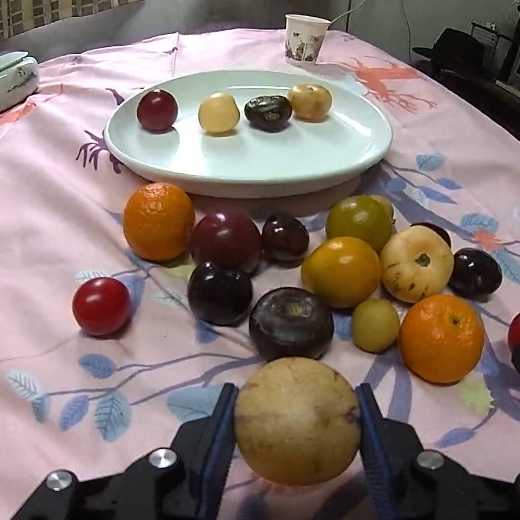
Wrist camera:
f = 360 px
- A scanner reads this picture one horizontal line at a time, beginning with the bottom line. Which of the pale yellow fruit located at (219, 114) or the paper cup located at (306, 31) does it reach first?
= the pale yellow fruit
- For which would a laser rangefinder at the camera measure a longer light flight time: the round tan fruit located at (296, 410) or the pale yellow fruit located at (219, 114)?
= the pale yellow fruit
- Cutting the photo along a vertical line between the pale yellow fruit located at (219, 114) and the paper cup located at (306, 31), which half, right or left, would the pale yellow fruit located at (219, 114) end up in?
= left
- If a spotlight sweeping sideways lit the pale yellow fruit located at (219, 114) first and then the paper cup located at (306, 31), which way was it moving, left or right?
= right
